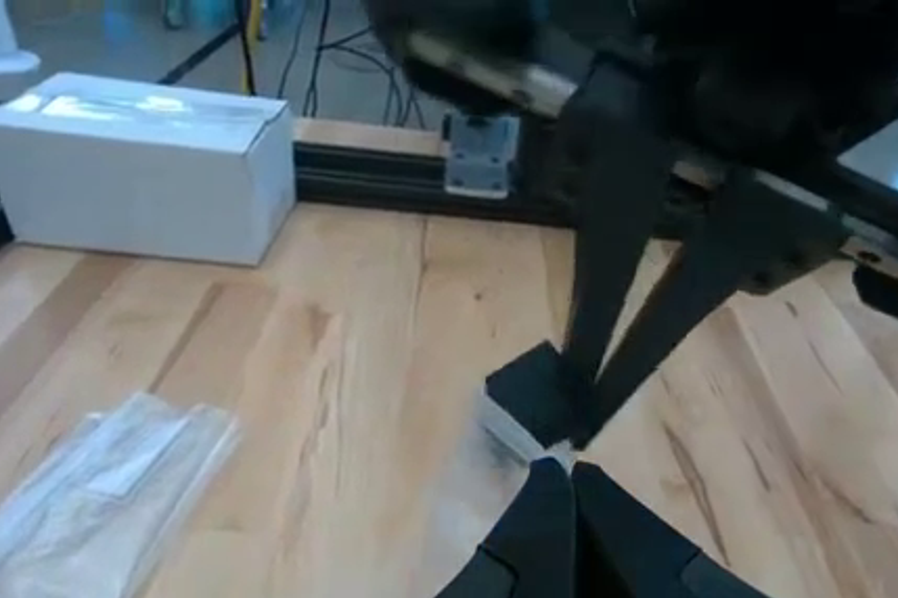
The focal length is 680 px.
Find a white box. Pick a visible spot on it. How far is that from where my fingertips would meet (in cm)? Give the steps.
Where the fingertips would meet: pixel (571, 501), depth ≈ 11.0 cm
White box: pixel (141, 168), depth ≈ 40.8 cm
Forward = object depth - fingertip depth = 40.8 - 11.0 = 29.8 cm
Right of the fingertips ≈ -23.3 cm
Down from the fingertips ≈ -14.9 cm
Total distance = √(forward² + right² + down²) = √(29.8² + (-23.3)² + (-14.9)²) = 40.7 cm
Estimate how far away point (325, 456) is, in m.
0.331
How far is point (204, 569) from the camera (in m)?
0.274
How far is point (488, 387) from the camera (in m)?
0.172
